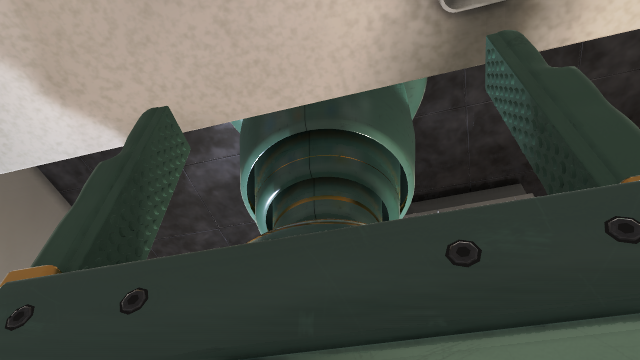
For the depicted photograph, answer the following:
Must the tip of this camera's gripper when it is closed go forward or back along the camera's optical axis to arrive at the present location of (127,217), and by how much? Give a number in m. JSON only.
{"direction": "back", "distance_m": 0.033}

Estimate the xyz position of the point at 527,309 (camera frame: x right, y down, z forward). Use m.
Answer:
(0.025, 0.015, 0.051)

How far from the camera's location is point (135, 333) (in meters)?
0.062

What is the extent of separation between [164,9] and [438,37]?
8.63 inches

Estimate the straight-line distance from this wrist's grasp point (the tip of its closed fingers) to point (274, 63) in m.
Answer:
0.228

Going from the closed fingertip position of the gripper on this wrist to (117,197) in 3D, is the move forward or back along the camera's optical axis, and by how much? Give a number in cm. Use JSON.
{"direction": "back", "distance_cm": 3.5}

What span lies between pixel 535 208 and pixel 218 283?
0.048 metres

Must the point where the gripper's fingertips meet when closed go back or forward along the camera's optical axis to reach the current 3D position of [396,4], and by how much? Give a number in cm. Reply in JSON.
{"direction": "forward", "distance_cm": 18.1}

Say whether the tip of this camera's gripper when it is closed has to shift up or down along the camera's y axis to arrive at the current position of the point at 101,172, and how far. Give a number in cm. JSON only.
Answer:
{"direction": "down", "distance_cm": 2.7}

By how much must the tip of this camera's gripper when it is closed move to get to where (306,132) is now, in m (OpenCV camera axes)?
(-0.023, -0.048, 0.544)

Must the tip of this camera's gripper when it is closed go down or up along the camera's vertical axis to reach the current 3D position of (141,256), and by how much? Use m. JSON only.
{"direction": "down", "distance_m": 0.051}

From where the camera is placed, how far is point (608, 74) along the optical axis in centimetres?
118.1

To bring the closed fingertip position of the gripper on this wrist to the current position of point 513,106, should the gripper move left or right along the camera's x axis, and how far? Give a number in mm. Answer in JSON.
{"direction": "right", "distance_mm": 52}

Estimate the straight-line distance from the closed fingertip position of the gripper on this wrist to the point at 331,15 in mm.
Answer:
212

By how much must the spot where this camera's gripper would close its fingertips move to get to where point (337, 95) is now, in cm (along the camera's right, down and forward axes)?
(1.4, -4.6, 23.2)

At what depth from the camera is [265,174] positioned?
0.695m

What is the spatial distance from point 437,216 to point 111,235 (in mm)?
84

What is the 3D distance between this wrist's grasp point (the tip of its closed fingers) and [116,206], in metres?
0.075

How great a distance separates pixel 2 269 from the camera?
122.8 cm

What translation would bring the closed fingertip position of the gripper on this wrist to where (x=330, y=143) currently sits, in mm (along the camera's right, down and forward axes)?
(15, -28, 519)
